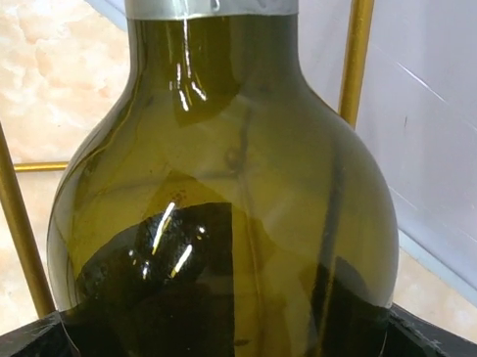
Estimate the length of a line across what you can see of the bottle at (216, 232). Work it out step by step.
Real size ≈ 7.3 cm
Edges: (48, 232), (397, 232)
Apparent size = 397 − 48 = 349 px
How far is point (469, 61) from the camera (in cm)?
15.9
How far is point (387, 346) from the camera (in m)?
0.110
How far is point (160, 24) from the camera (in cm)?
6.8
